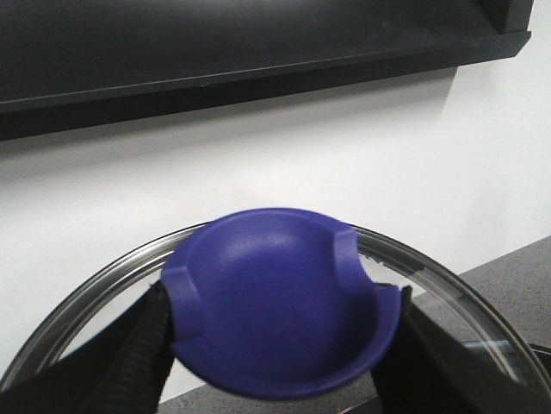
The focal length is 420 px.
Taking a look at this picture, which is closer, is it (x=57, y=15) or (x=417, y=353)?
(x=417, y=353)

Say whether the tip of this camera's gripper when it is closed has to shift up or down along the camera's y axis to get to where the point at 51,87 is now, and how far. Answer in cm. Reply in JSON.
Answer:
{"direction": "up", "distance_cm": 8.9}

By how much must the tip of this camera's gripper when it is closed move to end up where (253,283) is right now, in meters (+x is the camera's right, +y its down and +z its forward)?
(-0.006, -0.007, 0.004)

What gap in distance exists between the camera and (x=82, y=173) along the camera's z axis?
32.5 cm

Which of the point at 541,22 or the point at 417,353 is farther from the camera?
the point at 541,22

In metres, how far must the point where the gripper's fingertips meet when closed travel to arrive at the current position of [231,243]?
0.023

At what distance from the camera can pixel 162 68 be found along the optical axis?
26.3 centimetres

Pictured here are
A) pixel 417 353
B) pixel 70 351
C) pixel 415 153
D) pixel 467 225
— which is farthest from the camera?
pixel 467 225

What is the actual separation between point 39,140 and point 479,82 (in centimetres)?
44.9

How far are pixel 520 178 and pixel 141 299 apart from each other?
60.1 centimetres

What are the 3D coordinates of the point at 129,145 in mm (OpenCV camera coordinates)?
(-115, -35, 335)

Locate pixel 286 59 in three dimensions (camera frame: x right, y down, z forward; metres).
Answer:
(0.007, -0.091, 0.298)

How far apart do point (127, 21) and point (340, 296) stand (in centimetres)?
21.9

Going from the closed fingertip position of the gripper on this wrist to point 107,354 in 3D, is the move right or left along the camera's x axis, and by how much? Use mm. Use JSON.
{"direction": "left", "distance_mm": 33}

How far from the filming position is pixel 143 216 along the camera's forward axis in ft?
1.186

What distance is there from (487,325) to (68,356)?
21.3 centimetres

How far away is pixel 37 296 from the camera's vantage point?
0.344 meters

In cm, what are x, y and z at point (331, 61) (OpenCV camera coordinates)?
(4.1, -9.4, 31.2)

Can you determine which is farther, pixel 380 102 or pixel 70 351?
pixel 380 102

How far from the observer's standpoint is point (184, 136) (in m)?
0.353

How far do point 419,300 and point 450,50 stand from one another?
12.48 inches

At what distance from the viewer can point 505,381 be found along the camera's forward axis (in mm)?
72

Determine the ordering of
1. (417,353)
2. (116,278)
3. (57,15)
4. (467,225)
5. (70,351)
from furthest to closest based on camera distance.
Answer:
(467,225), (57,15), (116,278), (417,353), (70,351)

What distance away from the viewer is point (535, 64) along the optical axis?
1.699ft

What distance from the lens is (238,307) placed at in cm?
11.5

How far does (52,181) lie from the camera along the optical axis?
318 mm

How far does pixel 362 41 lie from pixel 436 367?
0.282 m
